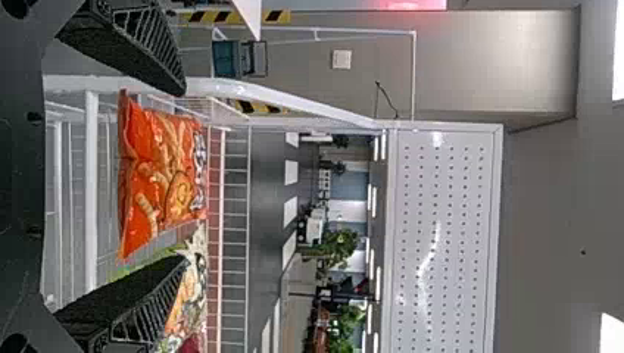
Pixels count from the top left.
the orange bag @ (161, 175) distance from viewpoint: 0.34m
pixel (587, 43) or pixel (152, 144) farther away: Pixel (587, 43)
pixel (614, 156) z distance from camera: 1.76m
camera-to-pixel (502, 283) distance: 2.85m
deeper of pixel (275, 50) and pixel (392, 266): Pixel (275, 50)
